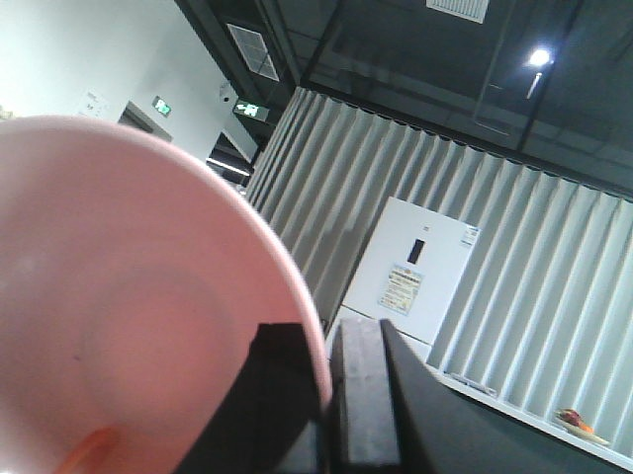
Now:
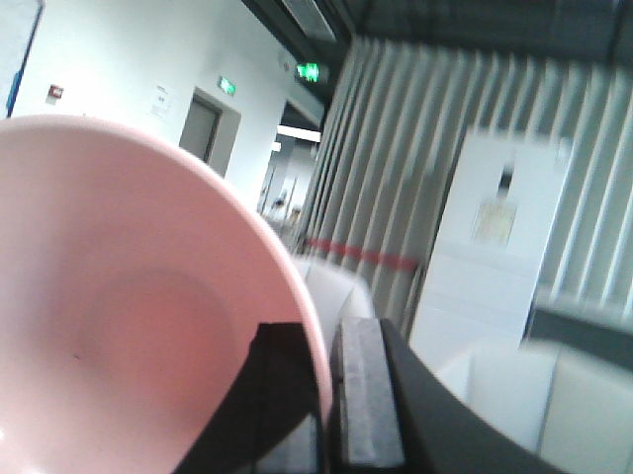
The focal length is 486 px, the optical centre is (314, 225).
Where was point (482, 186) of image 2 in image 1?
[396, 249]
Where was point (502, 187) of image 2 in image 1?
[414, 253]
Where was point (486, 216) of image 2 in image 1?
[396, 278]
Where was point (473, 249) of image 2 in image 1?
[380, 308]
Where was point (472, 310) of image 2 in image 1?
hidden
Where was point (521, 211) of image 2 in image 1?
[428, 279]
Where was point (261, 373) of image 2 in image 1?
on the gripper
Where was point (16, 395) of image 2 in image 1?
out of view
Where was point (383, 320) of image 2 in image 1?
on the gripper
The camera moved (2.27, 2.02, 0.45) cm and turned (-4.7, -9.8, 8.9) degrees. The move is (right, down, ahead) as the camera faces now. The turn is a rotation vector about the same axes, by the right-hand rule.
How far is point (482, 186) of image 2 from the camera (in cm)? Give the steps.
Match in image 1: (396, 249)
Lens distortion: small
Without the rotation = (396, 249) rotated by (4.7, 9.8, -8.9) degrees = (484, 189)
Shift in y = 189 - 186 = 3 px, too small to triangulate
Depth ≈ 278.3 cm
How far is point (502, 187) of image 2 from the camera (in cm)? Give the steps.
Match in image 1: (414, 253)
Lens distortion: small
Without the rotation = (414, 253) rotated by (4.7, 9.8, -8.9) degrees = (505, 190)
Shift in x = 505 - 502 = 3 px, too small to triangulate
Depth ≈ 273.3 cm
